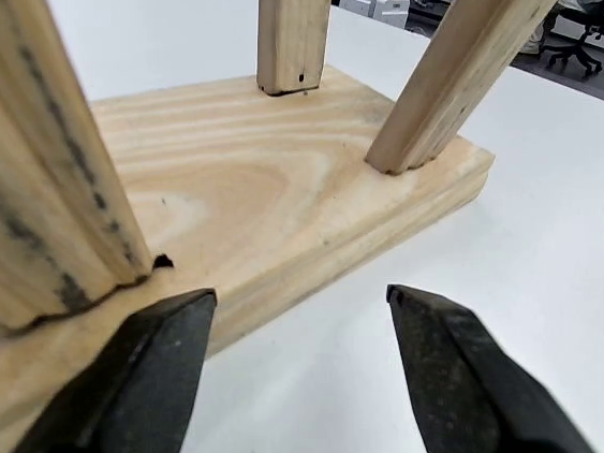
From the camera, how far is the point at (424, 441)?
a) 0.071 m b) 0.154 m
a
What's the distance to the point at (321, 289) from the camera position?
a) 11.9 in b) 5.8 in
b
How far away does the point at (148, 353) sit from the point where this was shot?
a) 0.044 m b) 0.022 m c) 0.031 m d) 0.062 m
d
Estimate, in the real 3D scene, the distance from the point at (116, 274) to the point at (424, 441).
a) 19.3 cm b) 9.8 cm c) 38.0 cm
b
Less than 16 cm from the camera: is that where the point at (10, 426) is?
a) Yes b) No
a
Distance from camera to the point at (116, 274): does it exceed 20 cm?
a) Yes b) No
b
